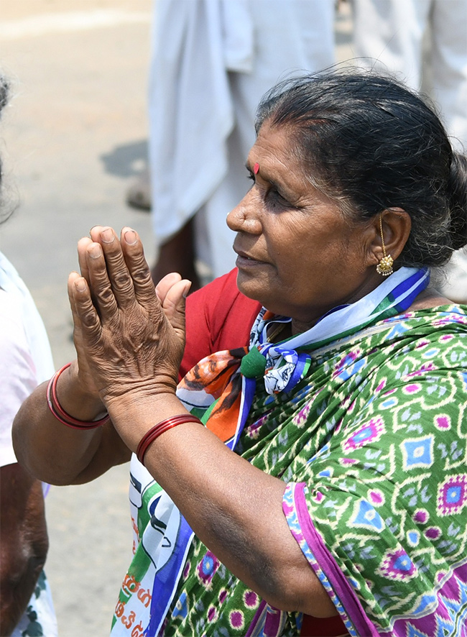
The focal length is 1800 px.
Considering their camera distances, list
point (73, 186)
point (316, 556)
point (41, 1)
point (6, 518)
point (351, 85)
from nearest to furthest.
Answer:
point (316, 556)
point (351, 85)
point (6, 518)
point (73, 186)
point (41, 1)

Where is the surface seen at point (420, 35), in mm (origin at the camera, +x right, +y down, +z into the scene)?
(902, -1363, 8680)

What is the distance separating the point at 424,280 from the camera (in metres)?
3.69

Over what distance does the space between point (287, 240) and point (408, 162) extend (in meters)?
0.29

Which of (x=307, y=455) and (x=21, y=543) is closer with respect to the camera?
(x=307, y=455)

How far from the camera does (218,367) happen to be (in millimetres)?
3891

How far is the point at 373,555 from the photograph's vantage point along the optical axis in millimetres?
2955

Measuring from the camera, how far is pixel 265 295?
12.2 feet

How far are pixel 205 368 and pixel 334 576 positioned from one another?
1007mm

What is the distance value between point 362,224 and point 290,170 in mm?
180

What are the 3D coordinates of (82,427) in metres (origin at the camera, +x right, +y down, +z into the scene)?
(-0.32, 0.23, 3.85)

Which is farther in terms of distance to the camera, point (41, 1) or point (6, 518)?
point (41, 1)

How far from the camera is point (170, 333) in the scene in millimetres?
3541

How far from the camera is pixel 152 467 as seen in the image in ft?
10.6

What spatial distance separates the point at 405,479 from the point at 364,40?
6.05m

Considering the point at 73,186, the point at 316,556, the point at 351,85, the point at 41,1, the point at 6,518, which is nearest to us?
the point at 316,556

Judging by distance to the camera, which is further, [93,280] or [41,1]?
[41,1]

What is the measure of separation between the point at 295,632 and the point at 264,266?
29.9 inches

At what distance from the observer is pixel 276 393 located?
369cm

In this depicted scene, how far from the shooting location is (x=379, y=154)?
348cm

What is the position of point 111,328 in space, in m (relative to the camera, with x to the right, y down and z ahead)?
(-0.23, 0.02, 3.40)

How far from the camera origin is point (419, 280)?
3.66 metres

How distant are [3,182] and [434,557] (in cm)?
203
